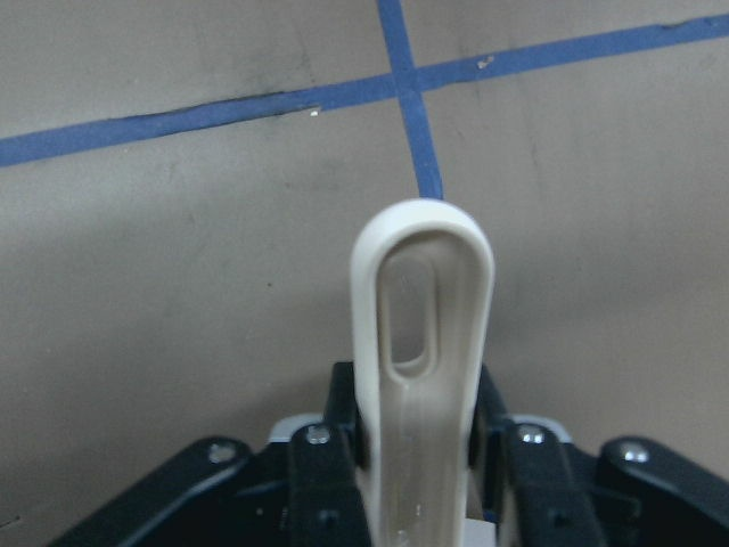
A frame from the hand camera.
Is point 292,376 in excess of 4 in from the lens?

yes

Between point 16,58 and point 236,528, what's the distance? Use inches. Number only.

7.9

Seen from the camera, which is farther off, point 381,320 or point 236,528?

point 381,320

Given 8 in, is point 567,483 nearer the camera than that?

yes

